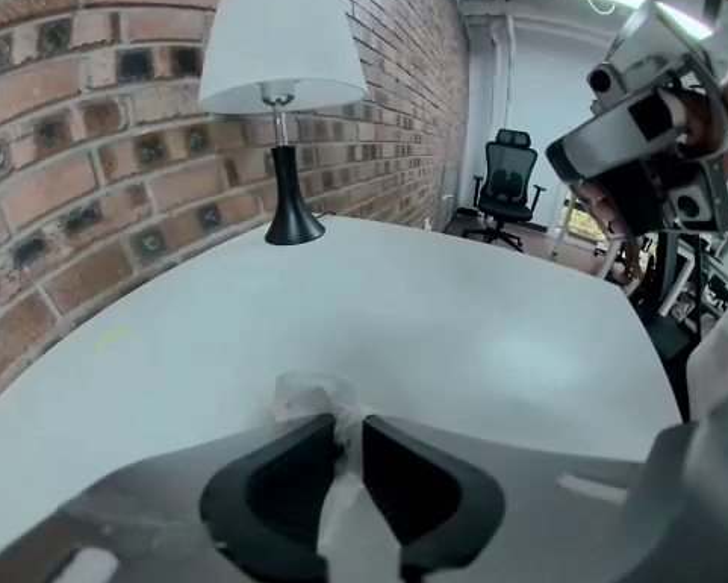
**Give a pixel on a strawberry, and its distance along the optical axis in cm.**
I can't find the strawberry in this picture.

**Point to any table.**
(503, 330)

